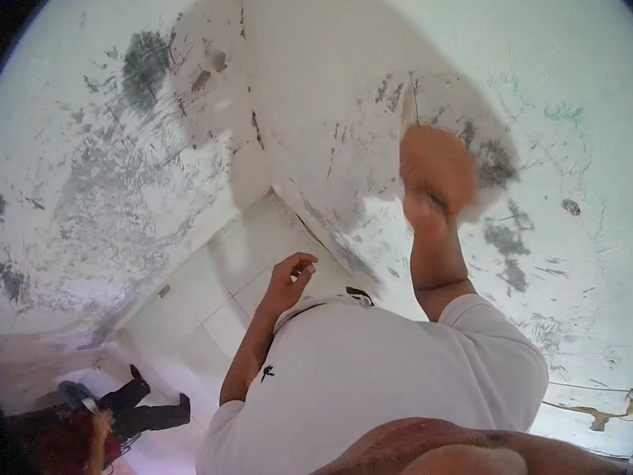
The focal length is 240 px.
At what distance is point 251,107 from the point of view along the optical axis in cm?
80.8

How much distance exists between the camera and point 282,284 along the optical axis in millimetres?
459

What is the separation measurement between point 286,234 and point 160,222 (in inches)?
32.10

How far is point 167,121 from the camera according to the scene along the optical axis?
586 millimetres

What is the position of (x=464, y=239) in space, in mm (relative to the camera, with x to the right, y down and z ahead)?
(296, 2, 426)

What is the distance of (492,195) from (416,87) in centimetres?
20.3

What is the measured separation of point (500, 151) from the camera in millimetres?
243

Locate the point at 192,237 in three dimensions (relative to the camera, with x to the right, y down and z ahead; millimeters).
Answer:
(-708, -2, 1260)

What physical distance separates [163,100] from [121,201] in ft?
1.272

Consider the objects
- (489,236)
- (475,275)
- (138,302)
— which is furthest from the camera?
(138,302)

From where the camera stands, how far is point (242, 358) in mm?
423

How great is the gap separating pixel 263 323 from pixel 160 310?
4.532ft

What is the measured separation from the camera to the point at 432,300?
0.385m

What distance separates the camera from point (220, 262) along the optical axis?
1.465m

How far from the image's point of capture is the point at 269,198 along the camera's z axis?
1.577 meters

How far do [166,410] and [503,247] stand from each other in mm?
1789

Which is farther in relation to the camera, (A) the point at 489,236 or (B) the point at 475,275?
(B) the point at 475,275

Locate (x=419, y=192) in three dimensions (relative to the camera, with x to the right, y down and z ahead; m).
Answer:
(0.079, -0.036, 0.175)

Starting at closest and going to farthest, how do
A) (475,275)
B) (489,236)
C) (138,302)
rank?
1. (489,236)
2. (475,275)
3. (138,302)

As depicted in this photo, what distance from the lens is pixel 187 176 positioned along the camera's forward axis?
2.840 feet

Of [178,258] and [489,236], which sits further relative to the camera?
[178,258]

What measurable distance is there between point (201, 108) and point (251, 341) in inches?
27.47

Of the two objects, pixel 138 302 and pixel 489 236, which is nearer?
pixel 489 236
